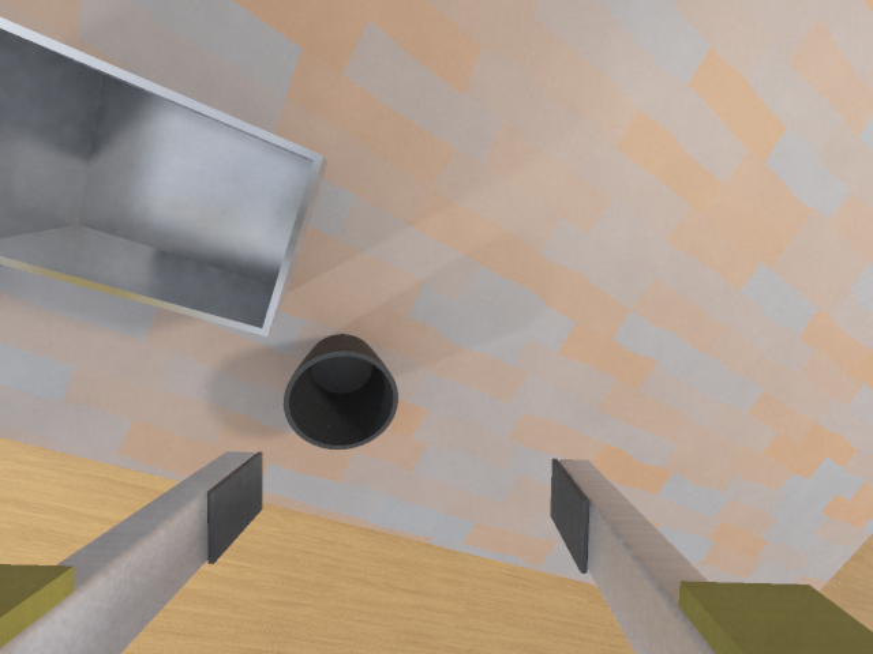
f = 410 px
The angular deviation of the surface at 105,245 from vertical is 0°.
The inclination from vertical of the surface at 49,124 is 0°.
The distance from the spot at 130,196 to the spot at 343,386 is 8.8 inches.
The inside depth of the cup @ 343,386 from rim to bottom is 2.6 inches.
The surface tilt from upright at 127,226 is 90°.
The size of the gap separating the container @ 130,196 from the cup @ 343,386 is 1.6 inches.
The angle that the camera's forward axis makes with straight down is 24°.
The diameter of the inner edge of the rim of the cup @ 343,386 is 3.2 inches.
